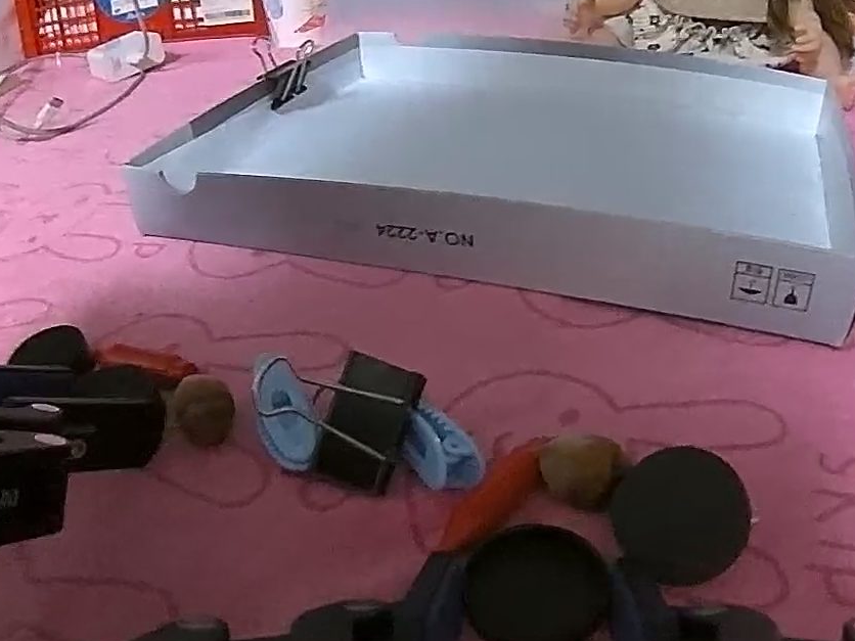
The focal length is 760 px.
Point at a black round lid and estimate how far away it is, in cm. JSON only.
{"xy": [681, 511], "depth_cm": 17.8}
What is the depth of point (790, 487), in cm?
20.3
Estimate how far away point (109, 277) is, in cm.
28.6
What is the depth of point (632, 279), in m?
0.255
